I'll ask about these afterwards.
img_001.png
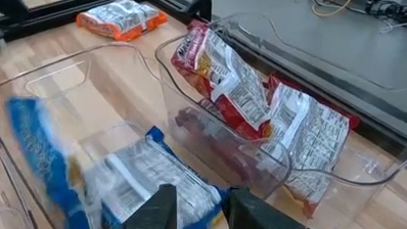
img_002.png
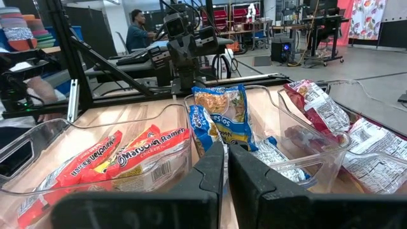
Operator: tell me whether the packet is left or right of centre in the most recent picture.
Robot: Right
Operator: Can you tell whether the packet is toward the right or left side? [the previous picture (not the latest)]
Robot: Left
